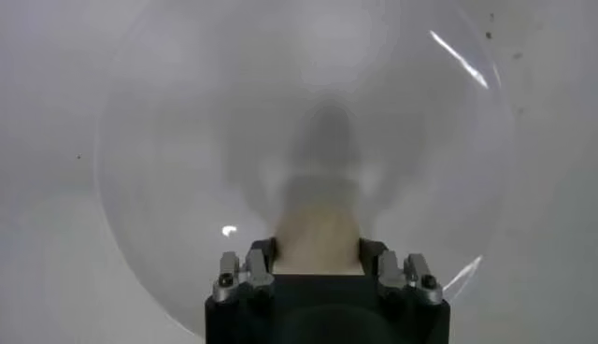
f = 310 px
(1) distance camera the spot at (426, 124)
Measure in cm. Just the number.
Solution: 25.2
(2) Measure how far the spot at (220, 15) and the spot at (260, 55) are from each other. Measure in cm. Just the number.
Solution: 4.0
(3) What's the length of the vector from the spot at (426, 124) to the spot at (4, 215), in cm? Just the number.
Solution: 34.5
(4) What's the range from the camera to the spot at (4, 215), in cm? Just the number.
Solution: 23.9
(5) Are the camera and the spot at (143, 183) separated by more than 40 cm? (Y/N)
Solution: N.
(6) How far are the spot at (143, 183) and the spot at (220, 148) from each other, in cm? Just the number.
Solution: 6.7
